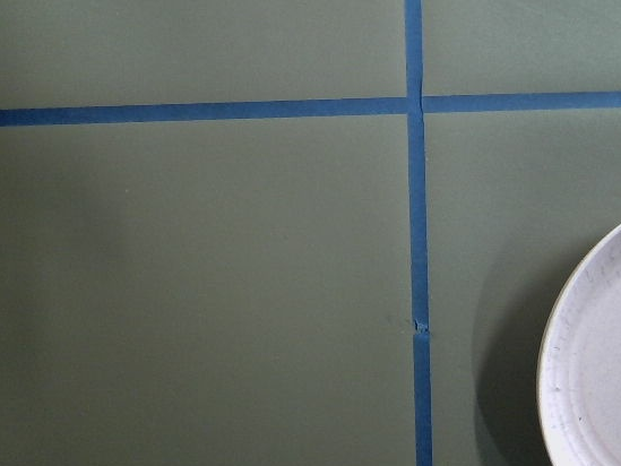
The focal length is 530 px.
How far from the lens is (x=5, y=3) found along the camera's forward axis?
0.311 m

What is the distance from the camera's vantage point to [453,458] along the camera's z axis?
31.9cm

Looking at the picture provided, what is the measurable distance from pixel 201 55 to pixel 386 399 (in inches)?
9.20

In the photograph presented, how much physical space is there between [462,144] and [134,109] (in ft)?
0.643

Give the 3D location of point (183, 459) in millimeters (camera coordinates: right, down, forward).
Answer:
(-77, 138, 316)

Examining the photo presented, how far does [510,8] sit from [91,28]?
248 mm

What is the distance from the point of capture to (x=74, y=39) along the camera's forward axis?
1.024 ft

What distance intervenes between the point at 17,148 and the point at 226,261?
0.462 feet

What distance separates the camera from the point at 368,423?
31.7 cm

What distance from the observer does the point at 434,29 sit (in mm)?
316

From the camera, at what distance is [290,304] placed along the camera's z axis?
1.036ft

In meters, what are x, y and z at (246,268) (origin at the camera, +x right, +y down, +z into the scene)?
(-0.039, 0.021, 0.315)

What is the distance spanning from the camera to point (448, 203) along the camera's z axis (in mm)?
317

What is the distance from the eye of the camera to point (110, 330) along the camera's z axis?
31.4cm

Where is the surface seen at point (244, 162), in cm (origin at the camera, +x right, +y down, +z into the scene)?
(-3.9, -4.2, 31.5)

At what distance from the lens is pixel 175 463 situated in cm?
31.5

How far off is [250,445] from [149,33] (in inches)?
9.98

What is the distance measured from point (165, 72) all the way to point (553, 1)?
0.234 m
